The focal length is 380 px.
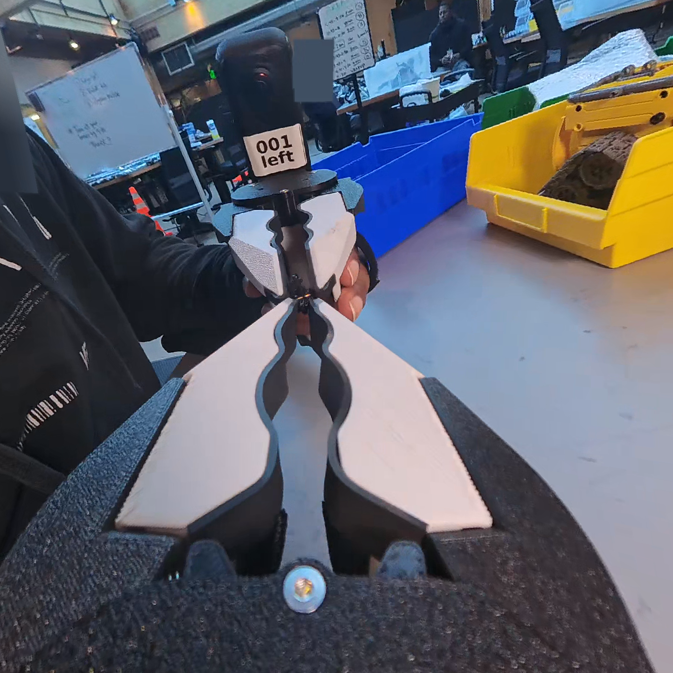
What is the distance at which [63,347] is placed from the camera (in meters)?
0.24

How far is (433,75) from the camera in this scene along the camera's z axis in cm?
258.7

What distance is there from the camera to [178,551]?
5.8 centimetres

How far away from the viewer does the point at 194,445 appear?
0.07 meters

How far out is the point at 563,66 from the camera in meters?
2.89

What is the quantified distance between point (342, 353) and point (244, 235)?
0.12 m

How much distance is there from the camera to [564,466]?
203 mm

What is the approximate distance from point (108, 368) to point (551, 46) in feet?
12.40

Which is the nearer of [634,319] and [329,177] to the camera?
[329,177]

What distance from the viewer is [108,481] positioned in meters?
0.07

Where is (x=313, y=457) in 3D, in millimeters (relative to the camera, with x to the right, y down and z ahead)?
(-17, 79, 247)

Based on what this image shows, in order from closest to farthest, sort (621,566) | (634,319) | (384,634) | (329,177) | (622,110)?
(384,634), (621,566), (329,177), (634,319), (622,110)

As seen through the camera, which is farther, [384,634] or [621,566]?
[621,566]

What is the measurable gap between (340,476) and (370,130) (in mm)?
3269

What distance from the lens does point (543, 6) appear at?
272.9cm

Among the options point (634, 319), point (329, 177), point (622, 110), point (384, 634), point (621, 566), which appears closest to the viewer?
point (384, 634)

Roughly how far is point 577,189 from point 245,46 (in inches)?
13.40

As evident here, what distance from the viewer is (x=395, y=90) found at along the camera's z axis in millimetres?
2458

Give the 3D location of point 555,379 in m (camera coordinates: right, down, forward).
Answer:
(0.135, 0.027, 0.253)

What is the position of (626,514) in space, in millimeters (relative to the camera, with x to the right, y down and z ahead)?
(124, 78, 177)

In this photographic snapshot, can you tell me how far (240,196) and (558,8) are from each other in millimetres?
4985

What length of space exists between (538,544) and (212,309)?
37.8cm

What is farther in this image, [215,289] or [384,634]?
[215,289]
